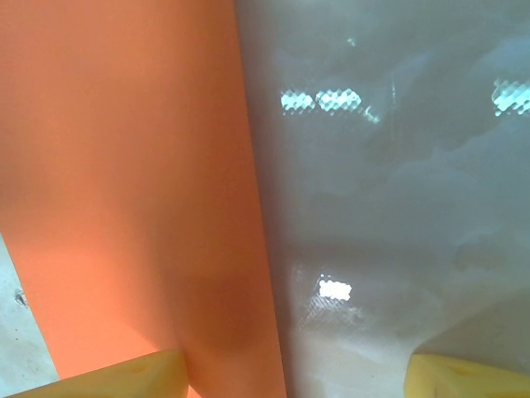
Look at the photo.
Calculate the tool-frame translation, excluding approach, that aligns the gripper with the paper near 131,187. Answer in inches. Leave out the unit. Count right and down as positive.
[-1.6, -1.7]

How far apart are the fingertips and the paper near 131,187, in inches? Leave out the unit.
2.4

